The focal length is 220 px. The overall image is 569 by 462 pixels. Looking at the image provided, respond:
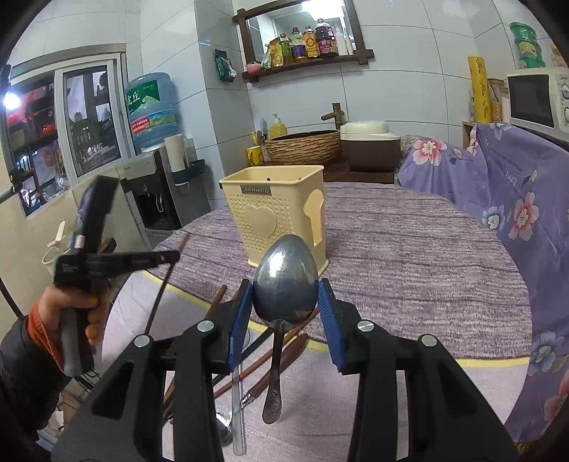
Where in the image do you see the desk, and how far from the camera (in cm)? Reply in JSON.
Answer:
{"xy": [409, 242], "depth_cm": 34.4}

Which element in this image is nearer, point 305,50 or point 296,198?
point 296,198

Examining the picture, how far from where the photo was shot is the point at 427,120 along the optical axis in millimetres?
906

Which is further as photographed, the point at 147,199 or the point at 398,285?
the point at 147,199

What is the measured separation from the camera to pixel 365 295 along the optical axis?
269 mm

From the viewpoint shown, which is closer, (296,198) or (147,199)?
(296,198)

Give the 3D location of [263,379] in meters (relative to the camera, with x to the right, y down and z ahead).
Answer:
(-0.022, 0.154, 0.185)

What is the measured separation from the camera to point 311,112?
1.134m

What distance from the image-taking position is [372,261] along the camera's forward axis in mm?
323

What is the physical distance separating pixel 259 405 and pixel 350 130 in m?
0.798

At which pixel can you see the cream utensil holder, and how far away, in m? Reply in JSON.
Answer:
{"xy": [274, 217], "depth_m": 0.280}

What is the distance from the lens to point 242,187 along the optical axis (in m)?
0.286

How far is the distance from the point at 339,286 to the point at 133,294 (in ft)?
1.251

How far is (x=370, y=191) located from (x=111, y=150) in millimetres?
1318

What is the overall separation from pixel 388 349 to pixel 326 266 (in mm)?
279

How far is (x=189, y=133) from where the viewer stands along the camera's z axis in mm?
1017

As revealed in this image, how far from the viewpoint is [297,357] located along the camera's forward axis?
0.208 m

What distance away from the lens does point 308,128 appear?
3.910 feet

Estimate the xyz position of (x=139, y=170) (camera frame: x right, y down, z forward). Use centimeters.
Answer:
(-71.6, -28.8, 87.8)

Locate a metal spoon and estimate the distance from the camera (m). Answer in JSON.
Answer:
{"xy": [285, 277], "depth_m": 0.116}
